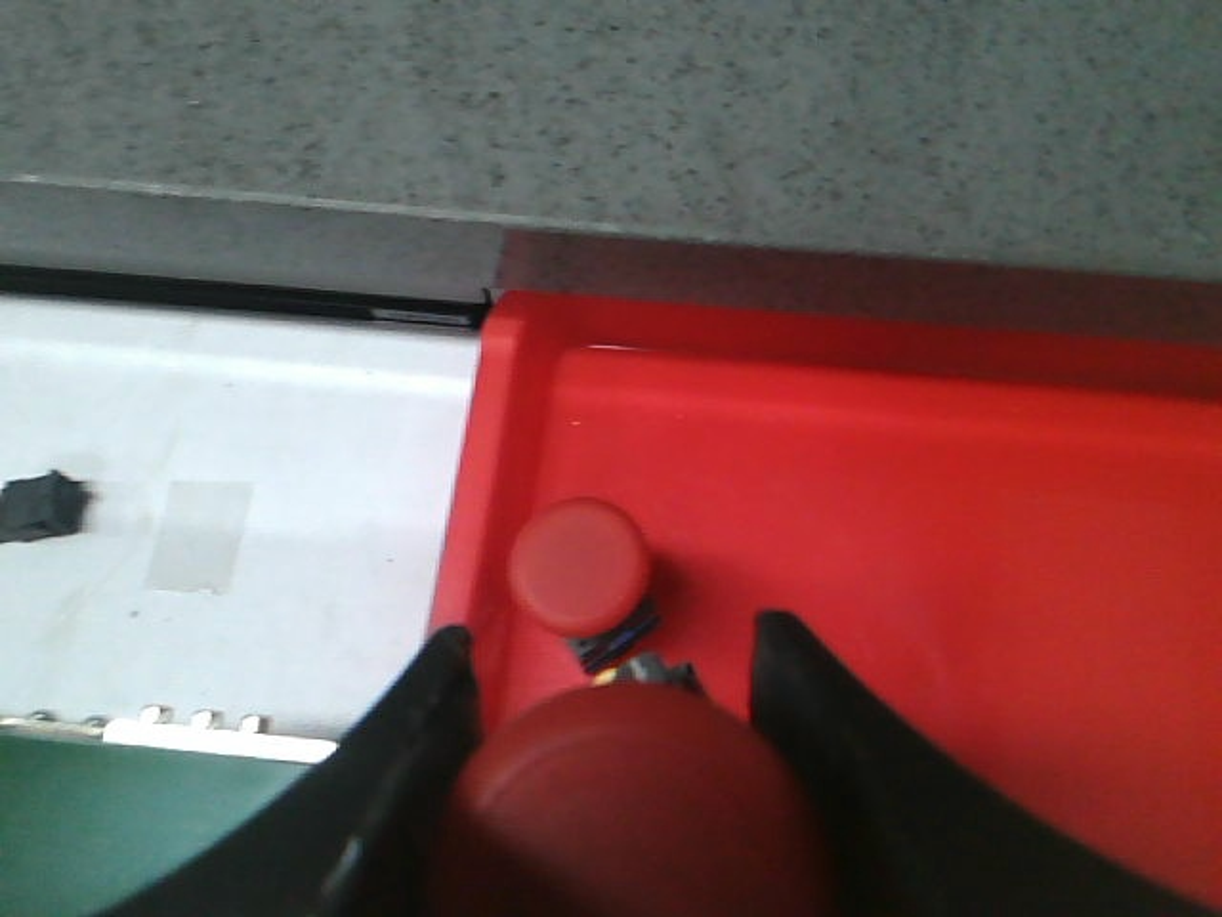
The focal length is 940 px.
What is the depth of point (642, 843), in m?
0.079
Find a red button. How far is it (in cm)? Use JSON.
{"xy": [579, 558], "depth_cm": 25.2}
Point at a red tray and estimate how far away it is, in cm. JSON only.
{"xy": [982, 507], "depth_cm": 32.8}
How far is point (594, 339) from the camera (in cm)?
35.5
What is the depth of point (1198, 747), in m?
0.296
